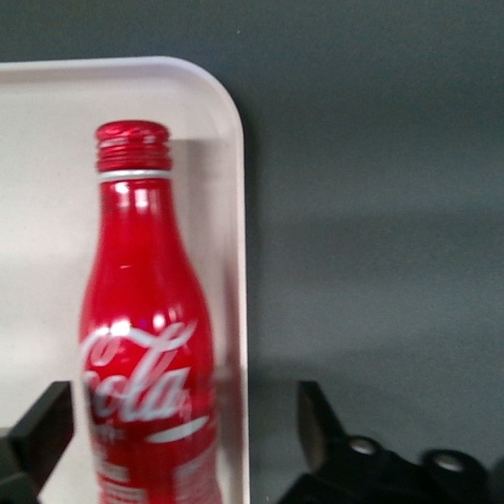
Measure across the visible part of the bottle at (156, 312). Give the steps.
Actual size ≈ 4.6 cm
Opposite edges: (81, 317), (206, 310)
Size in pixels = √((206 − 81)² + (317 − 310)²) = 125 px
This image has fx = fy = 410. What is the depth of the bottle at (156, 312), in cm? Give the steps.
Depth = focal length × actual size / size in pixels = 410 × 4.6 / 125 = 15.1 cm
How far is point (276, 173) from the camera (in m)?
0.183
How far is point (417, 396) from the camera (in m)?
0.191
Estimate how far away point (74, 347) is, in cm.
19.1
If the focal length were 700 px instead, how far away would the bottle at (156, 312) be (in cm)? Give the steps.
Depth = focal length × actual size / size in pixels = 700 × 4.6 / 125 = 25.8 cm
